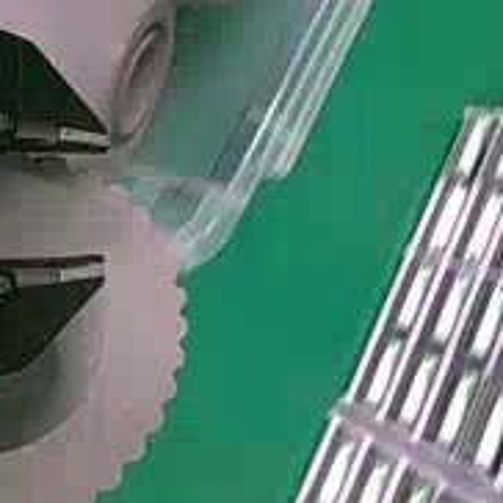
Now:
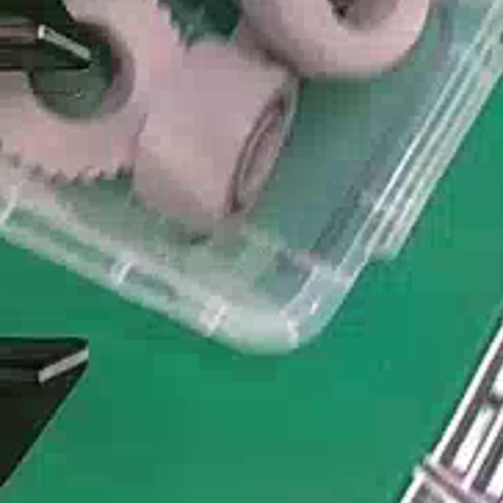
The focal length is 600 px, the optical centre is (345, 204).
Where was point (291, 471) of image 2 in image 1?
[206, 424]
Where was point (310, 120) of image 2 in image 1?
[194, 51]
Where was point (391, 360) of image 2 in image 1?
[297, 304]
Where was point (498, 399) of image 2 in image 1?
[405, 331]
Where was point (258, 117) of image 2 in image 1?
[133, 38]
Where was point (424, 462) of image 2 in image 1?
[339, 404]
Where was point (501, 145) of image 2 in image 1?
[386, 85]
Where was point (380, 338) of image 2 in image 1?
[284, 283]
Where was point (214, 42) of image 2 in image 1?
out of view
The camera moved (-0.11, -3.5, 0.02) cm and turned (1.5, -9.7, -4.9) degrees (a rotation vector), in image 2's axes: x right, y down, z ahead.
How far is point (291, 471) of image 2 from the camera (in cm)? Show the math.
Same point in image 1: (206, 424)
Lens distortion: small
Corrected for the turn = (206, 424) rotated by (-1.5, 9.7, 4.9) degrees = (291, 428)
Disparity in y = 428 − 471 = -43 px
Pixels from centre = 428 − 204 = 224 px
Depth = (focal length × move down − pixels from centre × move ahead) / disparity = (600 × (-3.5) − 224 × 0.02) / (-43) = (-2100 − 4.48) / (-43) = -2104.48 / (-43) = 48.9 cm
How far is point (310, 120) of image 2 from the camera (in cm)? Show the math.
Same point in image 1: (194, 51)
Lens distortion: small
Corrected for the turn = (194, 51) rotated by (-1.5, 9.7, 4.9) degrees = (311, 64)
Disparity in y = 64 − 120 = -56 px
Pixels from centre = 64 − 204 = -140 px
Depth = (focal length × move down − pixels from centre × move ahead) / disparity = (600 × (-3.5) − (-140) × 0.02) / (-56) = (-2100 − (-2.8)) / (-56) = -2097.2 / (-56) = 37.4 cm
